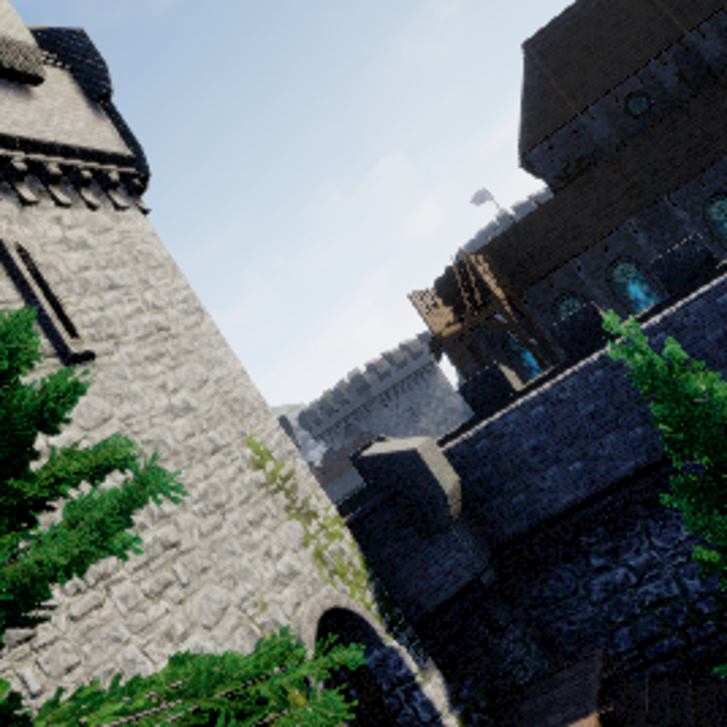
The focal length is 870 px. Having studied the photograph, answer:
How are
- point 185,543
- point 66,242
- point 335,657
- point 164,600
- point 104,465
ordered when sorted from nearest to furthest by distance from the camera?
point 335,657 < point 104,465 < point 164,600 < point 185,543 < point 66,242

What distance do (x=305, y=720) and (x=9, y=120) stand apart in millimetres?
14746

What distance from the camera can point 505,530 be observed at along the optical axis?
68.9 feet

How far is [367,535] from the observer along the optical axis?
18.9 meters

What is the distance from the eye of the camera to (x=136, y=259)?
57.0ft

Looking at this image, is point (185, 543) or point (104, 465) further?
point (185, 543)

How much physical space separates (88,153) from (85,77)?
2733 mm

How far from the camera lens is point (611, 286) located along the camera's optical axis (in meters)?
44.0

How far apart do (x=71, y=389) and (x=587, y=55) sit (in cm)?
4717

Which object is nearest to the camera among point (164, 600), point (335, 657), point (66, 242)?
point (335, 657)

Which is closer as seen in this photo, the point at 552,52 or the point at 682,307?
the point at 682,307

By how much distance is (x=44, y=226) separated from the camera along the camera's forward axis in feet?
49.8

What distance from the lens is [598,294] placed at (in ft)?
144

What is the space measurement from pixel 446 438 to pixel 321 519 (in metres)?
8.34

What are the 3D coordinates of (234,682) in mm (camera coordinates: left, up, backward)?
(650, -1560, -4185)

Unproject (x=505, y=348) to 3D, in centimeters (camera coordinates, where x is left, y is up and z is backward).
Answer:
(-702, 73, -4586)

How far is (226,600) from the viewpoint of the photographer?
13460mm

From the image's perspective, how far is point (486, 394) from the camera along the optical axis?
25058mm

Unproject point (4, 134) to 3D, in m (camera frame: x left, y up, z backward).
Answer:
(6.49, 4.10, -14.92)

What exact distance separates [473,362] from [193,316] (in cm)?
2983

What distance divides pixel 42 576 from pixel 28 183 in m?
14.0

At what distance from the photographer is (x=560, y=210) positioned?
4524cm

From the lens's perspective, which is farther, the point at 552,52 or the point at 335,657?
the point at 552,52
